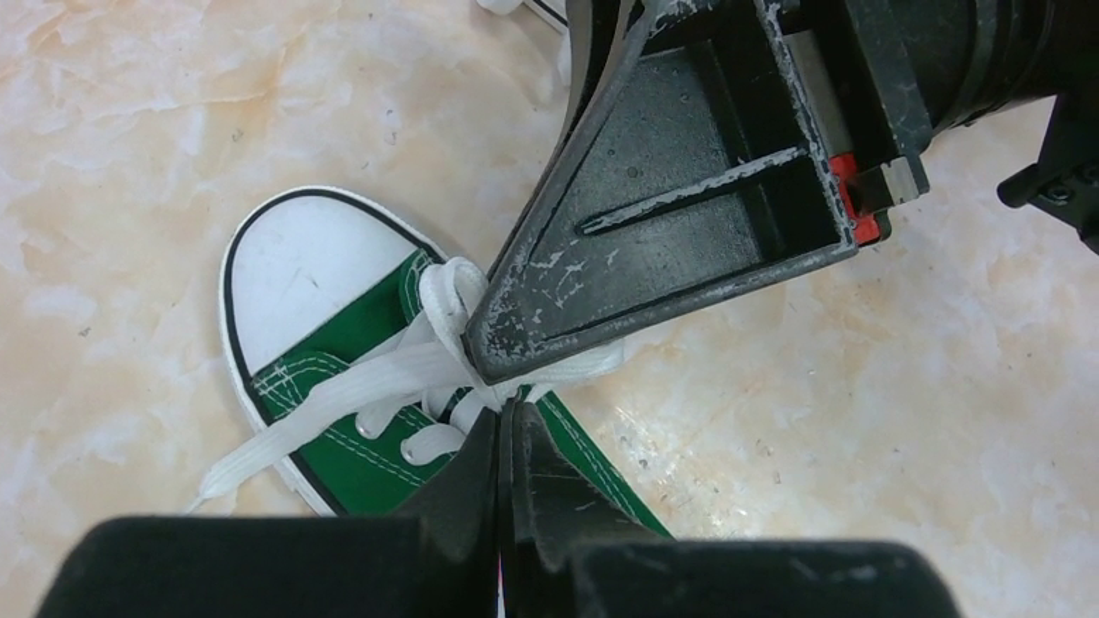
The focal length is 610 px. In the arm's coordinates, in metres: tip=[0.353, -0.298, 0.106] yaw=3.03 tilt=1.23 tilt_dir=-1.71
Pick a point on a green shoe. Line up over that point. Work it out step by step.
Green shoe: pixel (328, 261)
Spot straight below the gripper: (488, 470)
Offset right in the image ≈ -0.058 m
Offset up in the image ≈ 0.061 m
Image right, in the arm's axes = (cos(yaw), sin(yaw)) = (cos(3.03), sin(3.03)) = (-0.994, 0.111)
Image up, in the arm's axes = (-sin(yaw), cos(yaw)) = (-0.111, -0.994)
Move = offset right × image right + offset up × image up = -0.058 × (-0.994, 0.111) + 0.061 × (-0.111, -0.994) = (0.051, -0.067) m
New position = tip + move = (0.353, -0.298) + (0.051, -0.067) = (0.404, -0.365) m
Distance to move = √(0.051² + (-0.067)²) = 0.084 m
Lined up before moving (within 0.02 m)? 0.084 ≥ 0.02, so no
